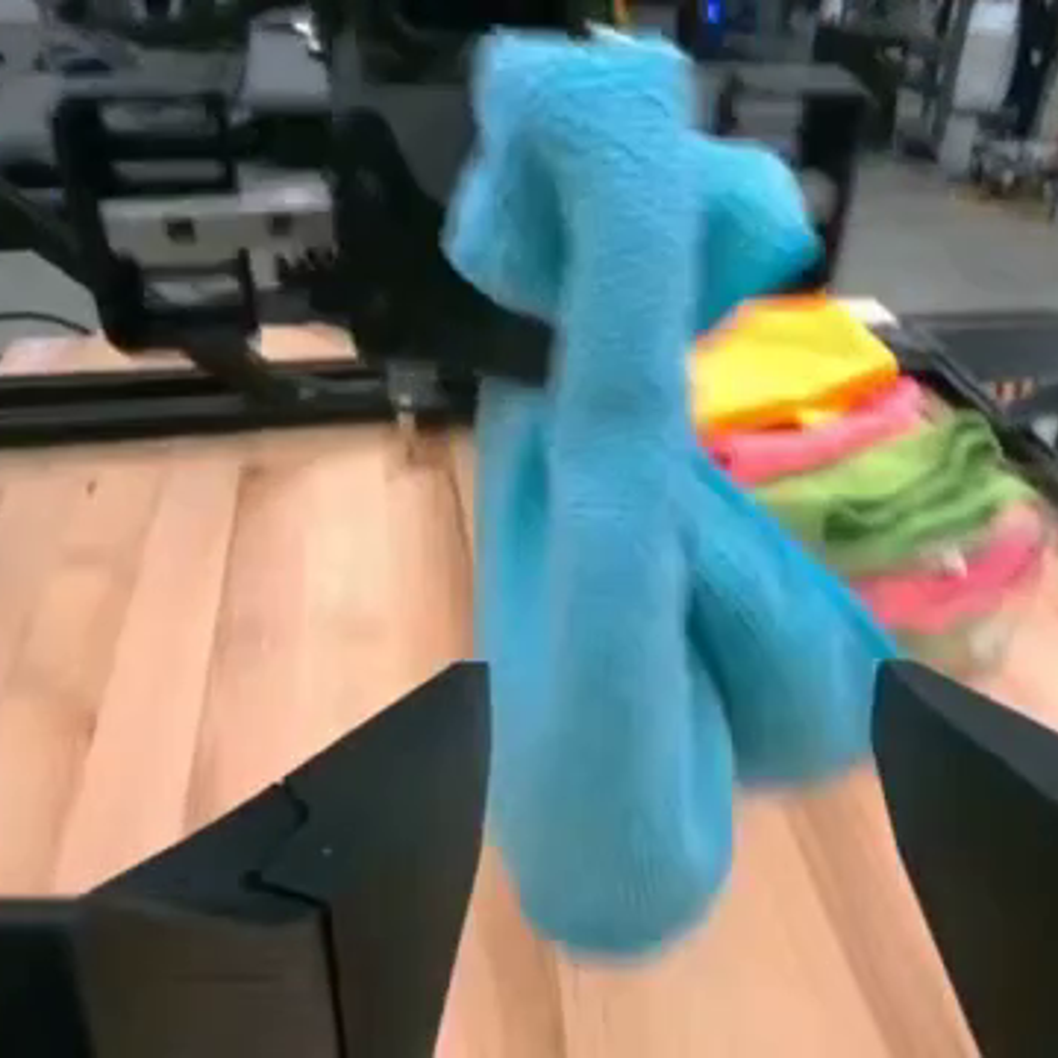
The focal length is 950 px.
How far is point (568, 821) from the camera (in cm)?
14.4
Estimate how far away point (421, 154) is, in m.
0.197
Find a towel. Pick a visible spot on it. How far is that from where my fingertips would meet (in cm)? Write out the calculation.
Where the fingertips would meet: at (704, 699), depth ≈ 10.9 cm
Towel: at (912, 498), depth ≈ 44.6 cm
Forward = object depth - fingertip depth = 44.6 - 10.9 = 33.7 cm
Right of the fingertips ≈ 13.1 cm
Down from the fingertips ≈ -3.7 cm
Straight-line distance = √(forward² + right² + down²) = √(33.7² + 13.1² + (-3.7)²) = 36.3 cm
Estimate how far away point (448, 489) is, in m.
0.621
